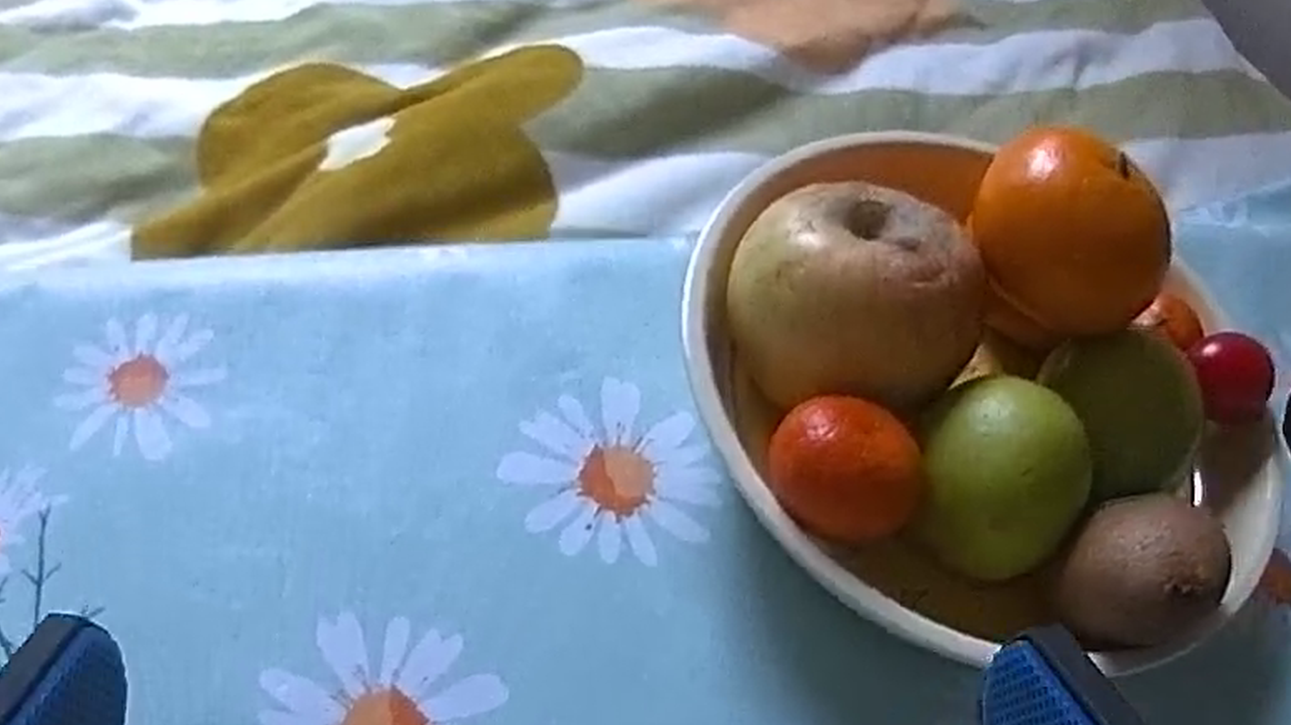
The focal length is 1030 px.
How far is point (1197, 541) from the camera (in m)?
0.220
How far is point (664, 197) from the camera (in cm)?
62.2
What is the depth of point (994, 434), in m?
0.236
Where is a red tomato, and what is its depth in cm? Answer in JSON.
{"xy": [1236, 371], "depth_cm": 26.6}
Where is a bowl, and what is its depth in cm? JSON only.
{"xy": [960, 619], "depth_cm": 24.3}
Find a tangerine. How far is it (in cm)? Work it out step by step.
Location: (839, 468)
Endpoints: (844, 396), (844, 544)
Size in pixels = 544 - 396 = 148 px
Actual size ≈ 3.6 cm
Depth = focal length * actual size / size in pixels = 1030 * 3.6 / 148 = 25.1 cm
